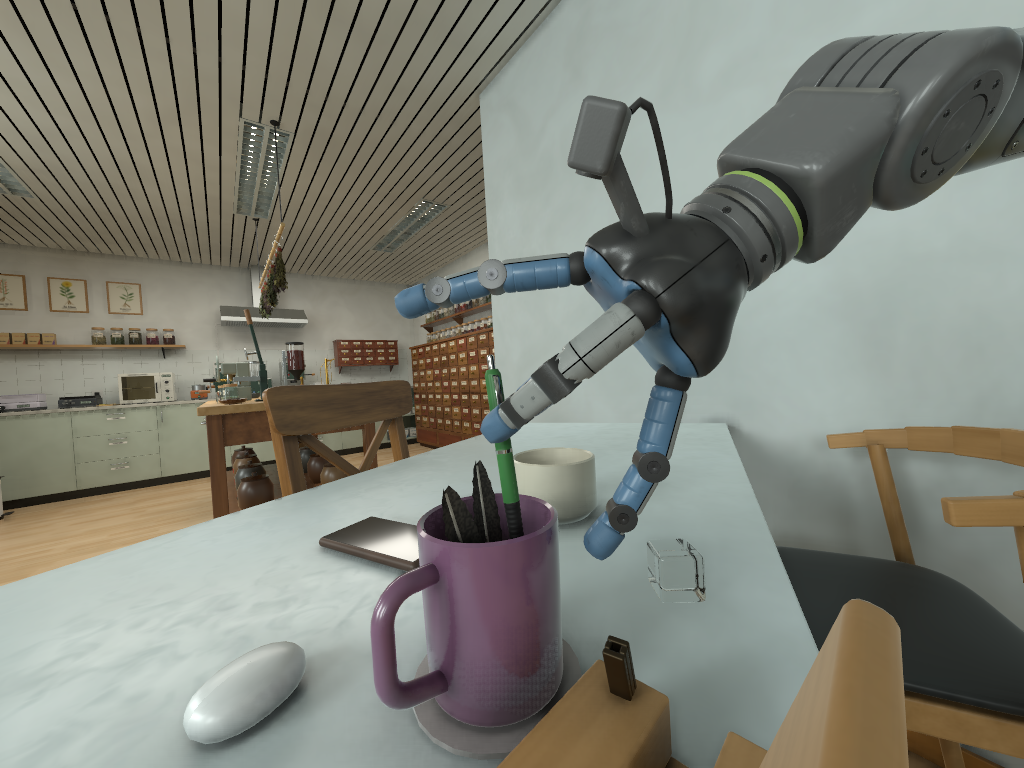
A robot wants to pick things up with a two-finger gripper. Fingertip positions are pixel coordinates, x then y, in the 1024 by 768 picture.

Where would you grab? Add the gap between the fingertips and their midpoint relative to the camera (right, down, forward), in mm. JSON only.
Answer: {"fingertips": [[153, 758], [325, 657]], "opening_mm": 84, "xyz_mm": [-152, 185, 222]}

